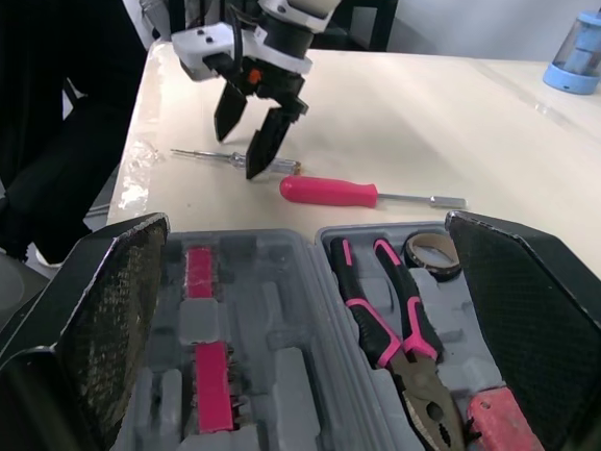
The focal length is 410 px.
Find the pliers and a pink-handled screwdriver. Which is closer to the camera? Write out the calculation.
Pliers: at (431, 411), depth ≈ 20.8 cm
Pink-handled screwdriver: at (297, 190), depth ≈ 35.0 cm
Comparison: 20.8 < 35.0
Closer to the camera: pliers
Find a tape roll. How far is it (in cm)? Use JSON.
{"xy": [443, 271], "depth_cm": 28.5}
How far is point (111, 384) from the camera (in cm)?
6.7
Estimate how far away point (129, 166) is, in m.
0.393
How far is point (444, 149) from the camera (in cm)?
45.7
